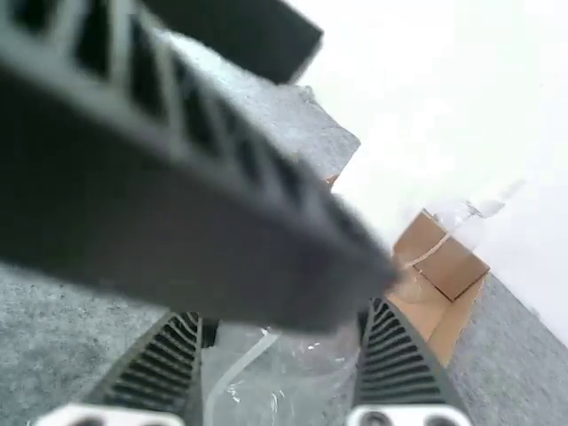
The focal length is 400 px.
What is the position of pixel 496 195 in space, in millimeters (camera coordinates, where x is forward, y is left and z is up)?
(301, -153, 14)

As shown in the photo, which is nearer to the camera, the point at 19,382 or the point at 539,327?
the point at 19,382

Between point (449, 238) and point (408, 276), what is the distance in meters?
0.053

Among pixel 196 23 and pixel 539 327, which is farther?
pixel 539 327

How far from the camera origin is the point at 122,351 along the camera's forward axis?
0.739 feet

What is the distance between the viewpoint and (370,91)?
1.799 ft

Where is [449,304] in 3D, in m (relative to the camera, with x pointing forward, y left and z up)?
(0.388, -0.152, -0.088)

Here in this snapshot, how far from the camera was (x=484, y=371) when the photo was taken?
1.150 ft

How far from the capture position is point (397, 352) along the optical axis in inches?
3.79

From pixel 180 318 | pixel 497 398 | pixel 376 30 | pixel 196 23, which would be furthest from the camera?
pixel 376 30

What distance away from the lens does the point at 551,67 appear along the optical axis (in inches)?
16.02

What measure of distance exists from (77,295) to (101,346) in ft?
0.117

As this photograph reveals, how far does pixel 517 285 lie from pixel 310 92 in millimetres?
376

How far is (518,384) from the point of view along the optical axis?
359 millimetres

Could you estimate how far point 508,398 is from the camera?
1.118 ft

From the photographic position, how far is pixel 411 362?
0.302ft

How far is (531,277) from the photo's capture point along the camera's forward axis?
456 mm

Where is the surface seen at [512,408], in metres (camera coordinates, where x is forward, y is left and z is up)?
(0.333, -0.183, -0.162)

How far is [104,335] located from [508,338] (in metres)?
0.372

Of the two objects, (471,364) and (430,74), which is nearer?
(471,364)

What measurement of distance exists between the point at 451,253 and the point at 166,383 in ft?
1.119

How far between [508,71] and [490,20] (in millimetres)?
59

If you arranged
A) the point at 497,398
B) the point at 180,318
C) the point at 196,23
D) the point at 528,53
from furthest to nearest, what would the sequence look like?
the point at 528,53 > the point at 497,398 > the point at 180,318 > the point at 196,23
